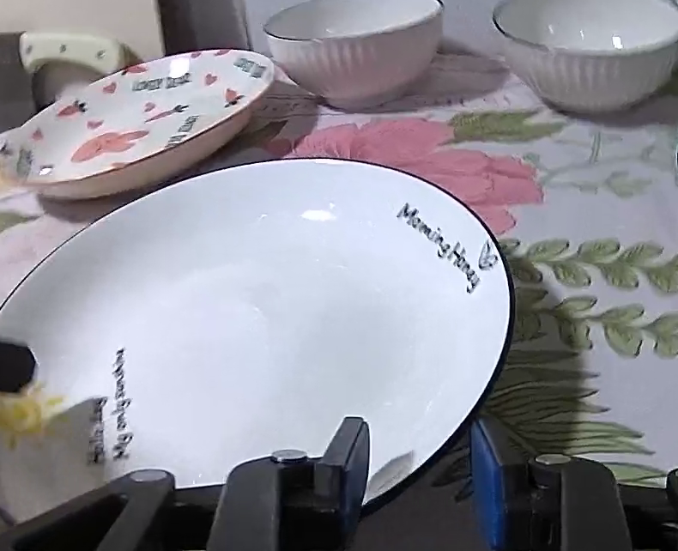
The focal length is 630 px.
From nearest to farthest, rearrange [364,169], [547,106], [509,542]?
[509,542] < [364,169] < [547,106]

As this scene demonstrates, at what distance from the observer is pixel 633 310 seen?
22.9cm

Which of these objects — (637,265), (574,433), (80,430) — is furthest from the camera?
(637,265)

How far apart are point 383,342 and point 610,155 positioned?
189mm

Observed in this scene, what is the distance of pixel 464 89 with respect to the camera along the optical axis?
0.421 metres

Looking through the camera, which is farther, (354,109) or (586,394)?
(354,109)

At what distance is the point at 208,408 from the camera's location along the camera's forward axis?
218 mm

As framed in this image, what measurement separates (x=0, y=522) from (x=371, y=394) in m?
0.145

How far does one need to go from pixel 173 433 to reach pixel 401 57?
265 mm

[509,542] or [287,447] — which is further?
[287,447]

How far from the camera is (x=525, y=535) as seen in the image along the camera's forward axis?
0.091 m

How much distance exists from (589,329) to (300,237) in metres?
0.125

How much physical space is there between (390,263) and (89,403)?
0.129m

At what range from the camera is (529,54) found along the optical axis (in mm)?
333

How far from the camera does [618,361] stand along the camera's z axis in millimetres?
210

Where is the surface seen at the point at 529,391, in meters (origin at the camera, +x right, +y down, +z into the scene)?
(0.064, 0.039, 0.207)

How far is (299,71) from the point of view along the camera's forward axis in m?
0.387

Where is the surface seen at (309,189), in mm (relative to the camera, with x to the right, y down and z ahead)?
(-13, -38, 283)

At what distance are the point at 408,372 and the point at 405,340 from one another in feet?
0.051

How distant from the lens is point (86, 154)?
1.378 ft

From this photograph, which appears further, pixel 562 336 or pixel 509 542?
pixel 562 336

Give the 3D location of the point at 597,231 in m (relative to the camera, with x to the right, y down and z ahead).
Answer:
(0.116, -0.021, 0.273)

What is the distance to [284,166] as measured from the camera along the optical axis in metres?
0.290
